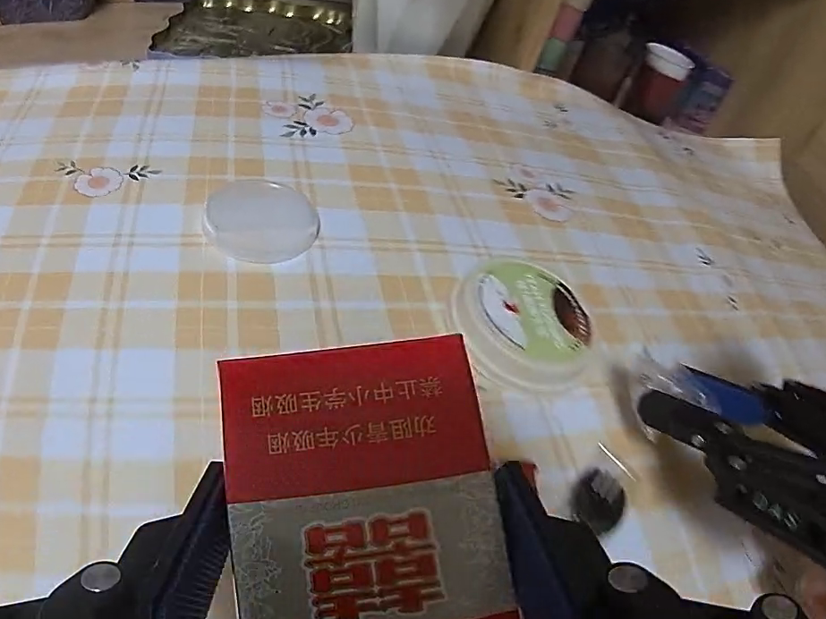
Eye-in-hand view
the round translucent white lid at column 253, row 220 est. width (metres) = 0.065
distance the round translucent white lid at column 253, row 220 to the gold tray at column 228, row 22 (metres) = 0.402
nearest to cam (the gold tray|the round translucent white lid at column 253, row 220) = round translucent white lid
